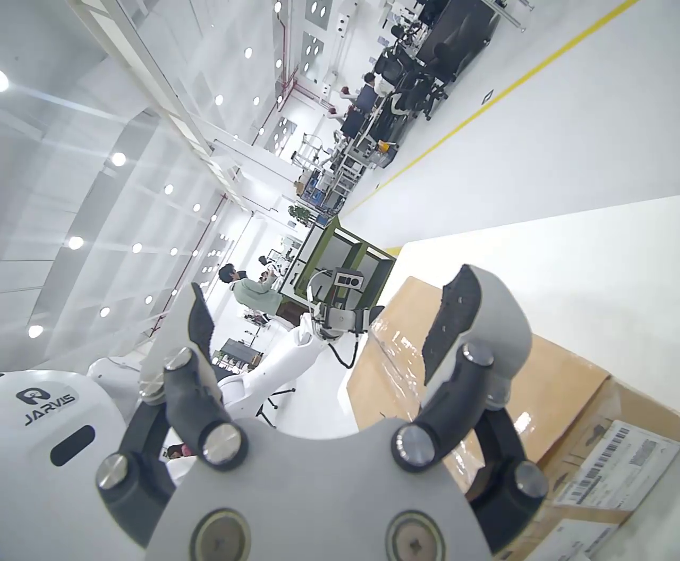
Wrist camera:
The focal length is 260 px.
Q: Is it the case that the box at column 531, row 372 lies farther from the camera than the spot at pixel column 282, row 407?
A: no
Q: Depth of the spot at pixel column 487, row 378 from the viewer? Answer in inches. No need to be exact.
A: 3
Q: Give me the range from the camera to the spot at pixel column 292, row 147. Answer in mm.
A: 6444
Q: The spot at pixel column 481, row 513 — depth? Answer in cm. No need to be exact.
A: 5
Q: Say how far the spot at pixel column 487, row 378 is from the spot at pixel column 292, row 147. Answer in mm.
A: 7192
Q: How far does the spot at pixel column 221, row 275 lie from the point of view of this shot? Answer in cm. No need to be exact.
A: 303
